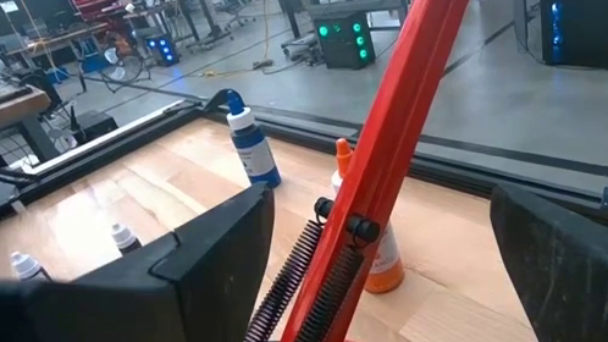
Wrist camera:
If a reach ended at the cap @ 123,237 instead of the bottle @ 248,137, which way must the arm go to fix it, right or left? right
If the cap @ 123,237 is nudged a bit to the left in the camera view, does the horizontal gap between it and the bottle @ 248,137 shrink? no
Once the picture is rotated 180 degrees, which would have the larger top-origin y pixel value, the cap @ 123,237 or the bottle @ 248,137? the bottle
